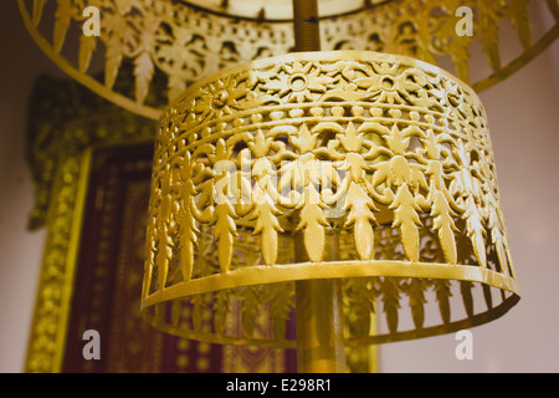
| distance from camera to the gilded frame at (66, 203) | 2.813 meters |
